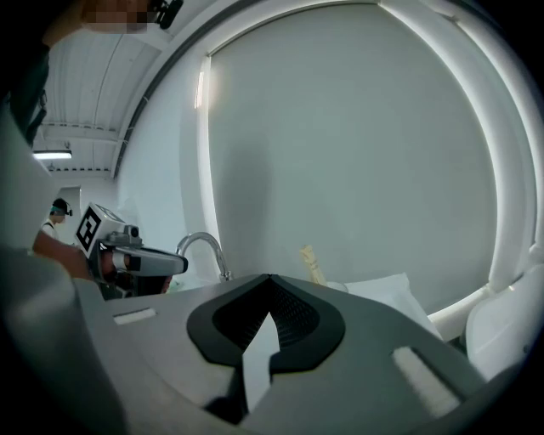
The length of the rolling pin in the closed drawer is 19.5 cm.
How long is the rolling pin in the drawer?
19.5 cm
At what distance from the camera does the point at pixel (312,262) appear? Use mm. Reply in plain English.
It's 284 millimeters away.
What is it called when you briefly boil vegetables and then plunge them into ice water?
Blanching
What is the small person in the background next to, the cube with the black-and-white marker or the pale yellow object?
The person is next to the cube with the black-and-white marker.
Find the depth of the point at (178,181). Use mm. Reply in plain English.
Somewhere near 522 millimeters.
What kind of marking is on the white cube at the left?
A black-and-white square marker
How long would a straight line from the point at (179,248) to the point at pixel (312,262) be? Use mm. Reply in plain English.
roughly 311 millimeters
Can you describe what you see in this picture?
A fisheye view over a grey gripper shows a plain grey panel with bright edges, a curved metal faucet, and a person in the background at the left.
